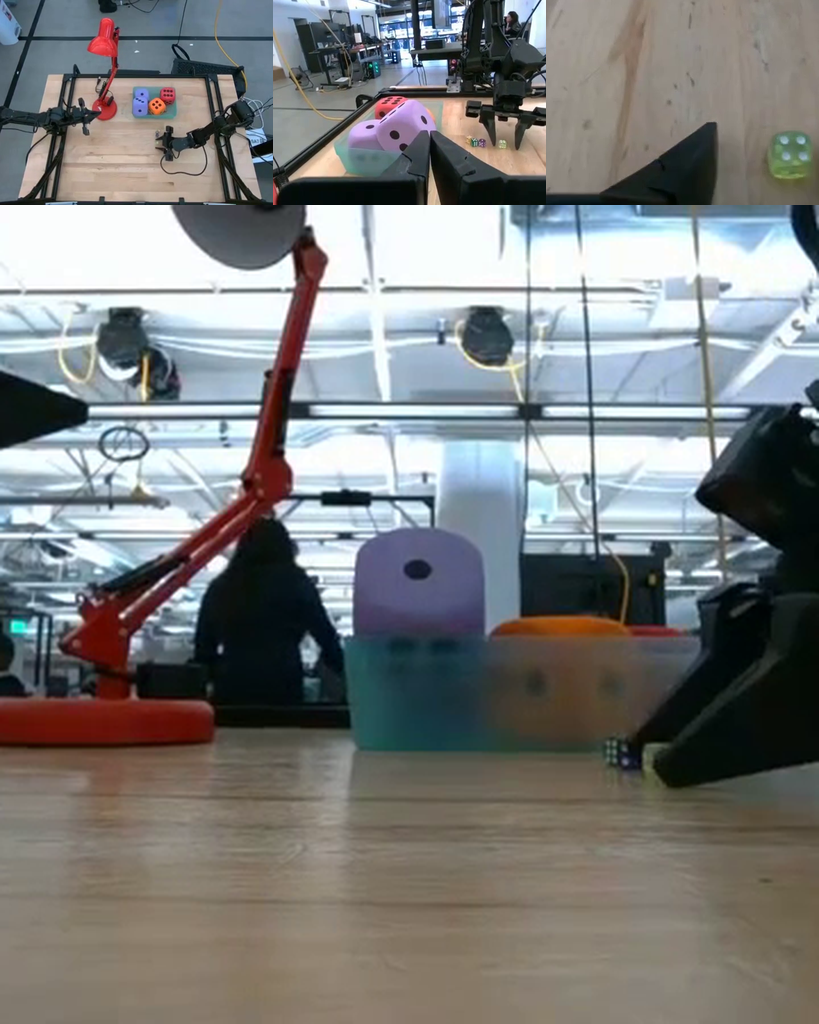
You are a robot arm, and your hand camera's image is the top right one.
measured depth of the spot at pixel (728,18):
145 millimetres
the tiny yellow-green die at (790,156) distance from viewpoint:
98 millimetres
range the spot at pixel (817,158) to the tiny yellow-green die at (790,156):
14 millimetres
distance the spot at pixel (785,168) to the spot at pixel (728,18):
83 millimetres
